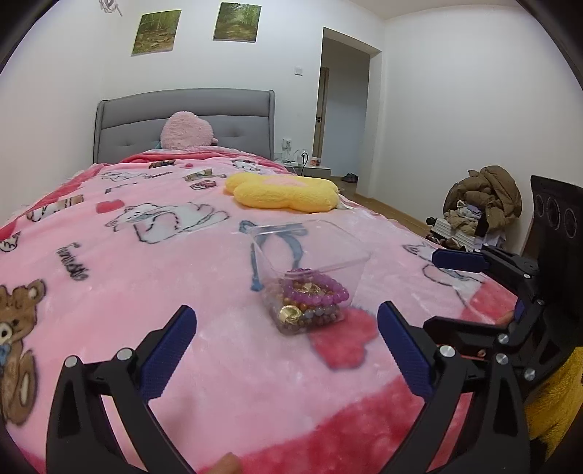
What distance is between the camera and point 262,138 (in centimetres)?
171.2

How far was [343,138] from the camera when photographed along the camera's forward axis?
3596mm

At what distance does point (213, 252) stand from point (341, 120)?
4.025 meters

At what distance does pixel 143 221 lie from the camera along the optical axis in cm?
34.5

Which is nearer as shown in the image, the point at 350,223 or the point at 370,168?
the point at 350,223

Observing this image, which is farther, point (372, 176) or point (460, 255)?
point (372, 176)

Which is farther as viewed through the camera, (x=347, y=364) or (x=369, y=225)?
(x=369, y=225)

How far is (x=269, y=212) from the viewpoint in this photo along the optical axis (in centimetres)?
48.5

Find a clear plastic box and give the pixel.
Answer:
(309, 252)

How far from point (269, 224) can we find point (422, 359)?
14.67 inches

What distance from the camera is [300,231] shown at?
1.304ft

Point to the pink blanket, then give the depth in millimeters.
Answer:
[145,292], 203 millimeters

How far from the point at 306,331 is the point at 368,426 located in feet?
0.334

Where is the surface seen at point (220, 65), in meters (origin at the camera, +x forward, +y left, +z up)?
(1.435, 0.599, 1.594)

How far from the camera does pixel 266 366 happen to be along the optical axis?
15.1cm

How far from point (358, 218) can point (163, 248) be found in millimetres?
405

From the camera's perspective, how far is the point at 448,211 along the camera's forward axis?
4.567 ft

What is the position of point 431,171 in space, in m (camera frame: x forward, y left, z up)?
(1.785, -1.408, 0.729)

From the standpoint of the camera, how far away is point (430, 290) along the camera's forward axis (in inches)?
9.63
